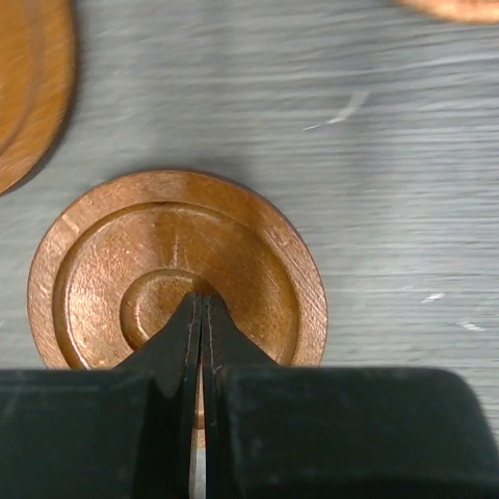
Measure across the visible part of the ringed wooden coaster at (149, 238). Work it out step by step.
Actual size ≈ 10.1 cm
Edge pixels: (31, 271), (315, 267)
Size in the image = √((315 - 31)² + (271 - 267)²) = 284 px
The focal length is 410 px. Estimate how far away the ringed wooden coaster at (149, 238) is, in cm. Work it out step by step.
Distance from the camera = focal length · actual size / size in the image = 410 · 10.1 / 284 = 14.6 cm
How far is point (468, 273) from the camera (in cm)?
14.0
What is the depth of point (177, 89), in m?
0.133
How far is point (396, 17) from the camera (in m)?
0.120
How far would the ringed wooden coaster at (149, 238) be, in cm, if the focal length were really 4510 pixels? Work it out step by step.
Distance from the camera = focal length · actual size / size in the image = 4510 · 10.1 / 284 = 160.4 cm
